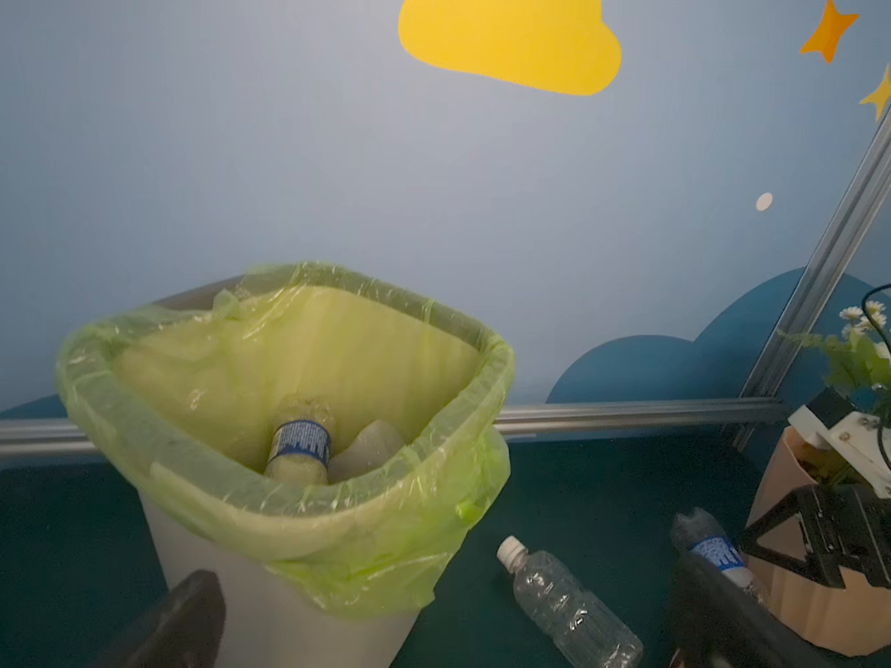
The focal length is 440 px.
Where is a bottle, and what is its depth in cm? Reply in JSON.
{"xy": [596, 641], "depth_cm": 42.0}
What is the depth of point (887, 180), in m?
0.623
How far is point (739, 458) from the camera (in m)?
0.774
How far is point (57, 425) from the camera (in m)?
0.485
